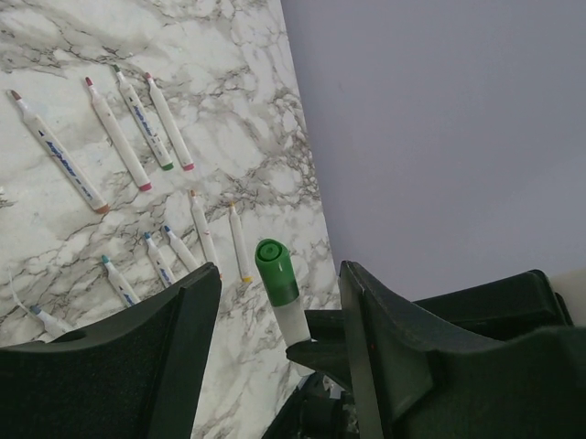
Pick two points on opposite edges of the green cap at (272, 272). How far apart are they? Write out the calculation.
Physical span ≈ 1.2 cm
Opposite edges: (261, 275), (292, 267)
Apparent span = sqrt((292 - 261)^2 + (275 - 267)^2) = 32 px
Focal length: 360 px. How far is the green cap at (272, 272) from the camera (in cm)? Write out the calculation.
Distance from the camera = focal length * physical span / apparent span = 360 * 1.2 / 32 = 13.5 cm
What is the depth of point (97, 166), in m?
0.325
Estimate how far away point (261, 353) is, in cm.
51.7
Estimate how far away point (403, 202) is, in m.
0.726
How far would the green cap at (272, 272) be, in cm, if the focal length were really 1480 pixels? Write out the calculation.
Distance from the camera = focal length * physical span / apparent span = 1480 * 1.2 / 32 = 55.5 cm
